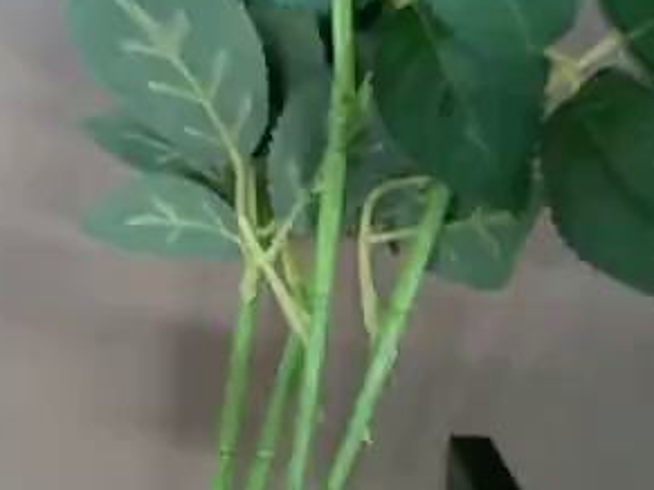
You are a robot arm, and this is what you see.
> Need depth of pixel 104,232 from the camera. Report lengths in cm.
23.4cm
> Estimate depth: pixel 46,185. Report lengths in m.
0.237m
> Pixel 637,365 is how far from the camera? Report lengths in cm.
25.4cm
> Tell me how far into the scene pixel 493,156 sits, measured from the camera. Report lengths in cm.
16.4cm
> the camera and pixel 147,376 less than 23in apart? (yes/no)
yes
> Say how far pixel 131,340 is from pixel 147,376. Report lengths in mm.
12mm
